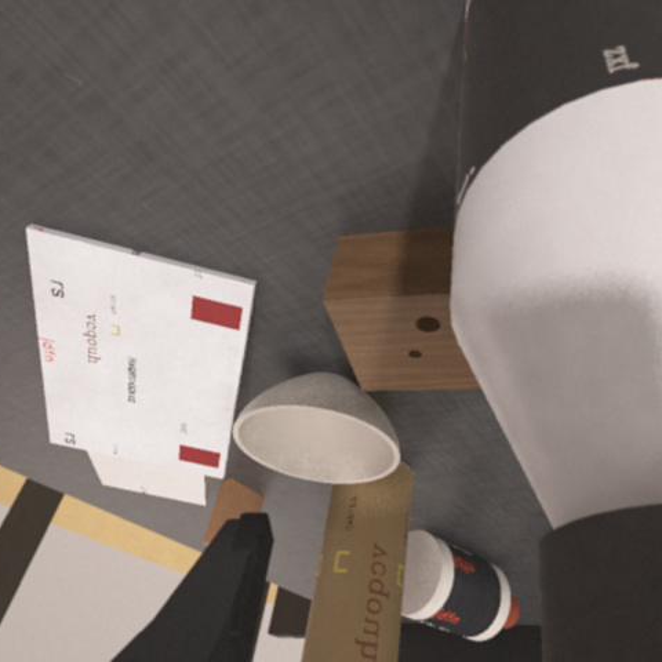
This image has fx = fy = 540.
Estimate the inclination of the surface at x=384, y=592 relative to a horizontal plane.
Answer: 90 degrees.
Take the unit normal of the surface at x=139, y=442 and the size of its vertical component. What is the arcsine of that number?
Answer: 72 degrees.
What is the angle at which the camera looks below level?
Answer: 37 degrees.
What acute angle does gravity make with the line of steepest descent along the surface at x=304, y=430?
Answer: 41 degrees.
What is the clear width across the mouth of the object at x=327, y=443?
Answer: 8.1 centimeters.
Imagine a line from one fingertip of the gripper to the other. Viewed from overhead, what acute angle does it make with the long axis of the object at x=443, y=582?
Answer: 48 degrees.
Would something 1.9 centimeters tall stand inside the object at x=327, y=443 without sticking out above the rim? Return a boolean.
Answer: True
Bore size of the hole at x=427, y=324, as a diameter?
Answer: 0.9 centimeters.
